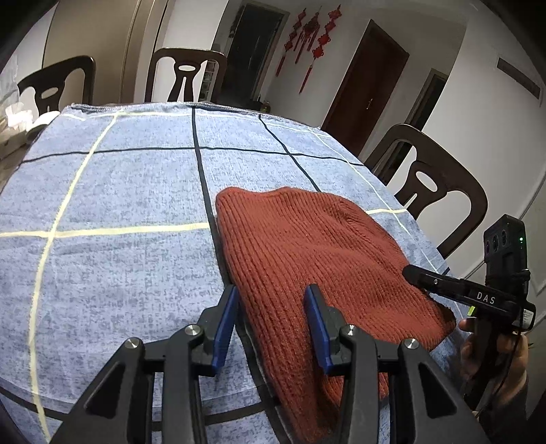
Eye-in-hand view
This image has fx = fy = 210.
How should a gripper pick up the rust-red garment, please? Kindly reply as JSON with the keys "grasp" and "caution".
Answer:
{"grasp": "Pinch a raised fold gently between the fingers and lift slowly", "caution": "Avoid catching the table covering underneath along with the garment"}
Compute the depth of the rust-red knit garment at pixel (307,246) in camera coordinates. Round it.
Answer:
Depth: 16 centimetres.
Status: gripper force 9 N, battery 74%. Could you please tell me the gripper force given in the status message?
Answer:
The gripper force is 9 N.
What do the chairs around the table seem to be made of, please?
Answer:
Dark wood
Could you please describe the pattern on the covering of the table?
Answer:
It has a large check pattern of yellow and dark lines crossing a blue background.
